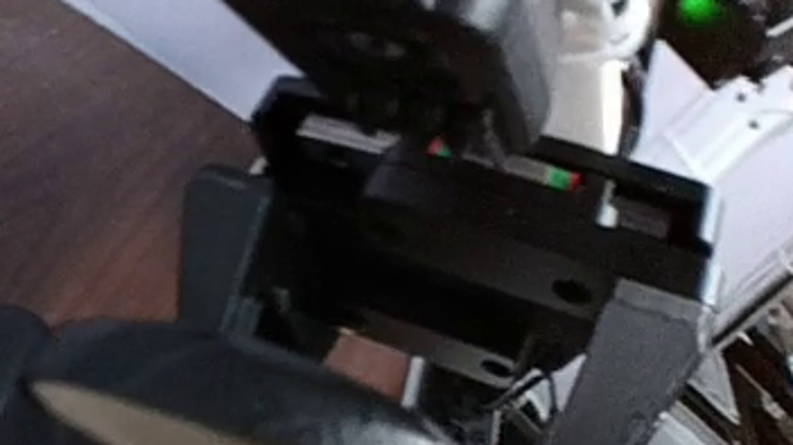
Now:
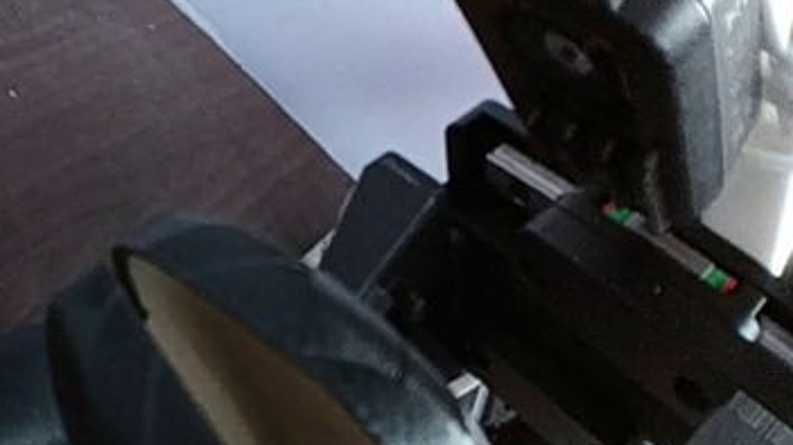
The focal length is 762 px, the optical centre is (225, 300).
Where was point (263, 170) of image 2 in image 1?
[179, 144]
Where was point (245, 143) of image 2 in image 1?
[158, 123]
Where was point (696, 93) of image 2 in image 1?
moved
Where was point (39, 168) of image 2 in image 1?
out of view
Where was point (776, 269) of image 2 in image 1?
moved
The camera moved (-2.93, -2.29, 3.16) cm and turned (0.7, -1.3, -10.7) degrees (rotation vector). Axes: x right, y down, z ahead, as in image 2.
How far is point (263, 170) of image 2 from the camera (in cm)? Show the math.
Match in image 1: (179, 144)
Lens distortion: small
Corrected for the turn = (179, 144) rotated by (-0.7, 1.3, 10.7) degrees = (225, 150)
Shift in x = 225 − 263 = -38 px
Pixels from centre = 225 − 225 = 0 px
Depth = (focal length × move right − pixels from centre × move ahead) ÷ shift = (762 × (-2.93) − 0 × 3.16) ÷ (-38) = (-2232.66 − 0) ÷ (-38) = -2232.66 ÷ (-38) = 58.8 cm
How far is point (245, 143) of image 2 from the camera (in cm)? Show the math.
Match in image 1: (158, 123)
Lens distortion: small
Corrected for the turn = (158, 123) rotated by (-0.7, 1.3, 10.7) degrees = (208, 125)
Shift in x = 208 − 245 = -37 px
Pixels from centre = 208 − 225 = -17 px
Depth = (focal length × move right − pixels from centre × move ahead) ÷ shift = (762 × (-2.93) − (-17) × 3.16) ÷ (-37) = (-2232.66 − (-53.72)) ÷ (-37) = -2178.94 ÷ (-37) = 58.9 cm
